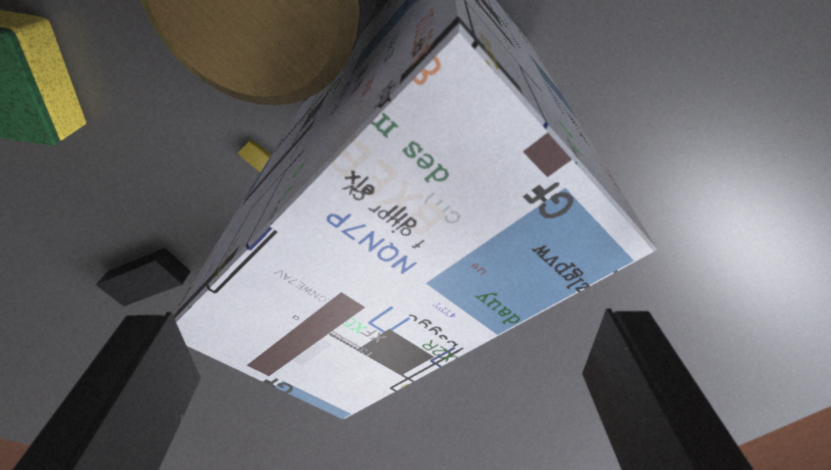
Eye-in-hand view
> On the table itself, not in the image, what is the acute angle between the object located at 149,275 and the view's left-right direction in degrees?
25
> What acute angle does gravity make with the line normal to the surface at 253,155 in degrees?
1
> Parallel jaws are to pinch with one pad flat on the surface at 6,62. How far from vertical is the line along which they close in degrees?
0
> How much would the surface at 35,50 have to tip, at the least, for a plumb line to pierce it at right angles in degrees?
90
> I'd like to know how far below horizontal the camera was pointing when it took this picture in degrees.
51
